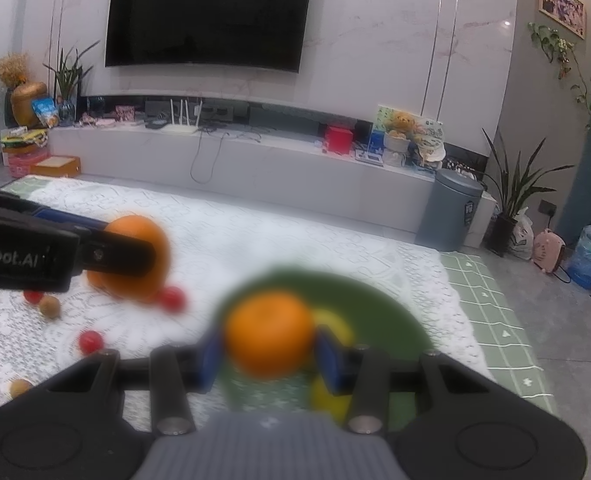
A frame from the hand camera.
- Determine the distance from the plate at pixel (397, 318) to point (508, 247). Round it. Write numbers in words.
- one hundred eighty-three centimetres
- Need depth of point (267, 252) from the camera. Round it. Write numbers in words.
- fifty-one centimetres
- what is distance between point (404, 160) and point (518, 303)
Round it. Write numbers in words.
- ninety-five centimetres
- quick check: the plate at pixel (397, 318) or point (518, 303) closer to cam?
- the plate at pixel (397, 318)
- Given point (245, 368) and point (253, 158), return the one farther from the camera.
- point (253, 158)
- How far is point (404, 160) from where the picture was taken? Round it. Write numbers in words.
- one hundred sixty-seven centimetres
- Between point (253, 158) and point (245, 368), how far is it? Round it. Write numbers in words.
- one hundred fifty-seven centimetres
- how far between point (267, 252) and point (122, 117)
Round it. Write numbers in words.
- one hundred eighty-eight centimetres
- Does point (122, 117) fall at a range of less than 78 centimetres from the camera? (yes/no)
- no
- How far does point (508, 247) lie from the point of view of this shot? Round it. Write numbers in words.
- one hundred sixty-nine centimetres
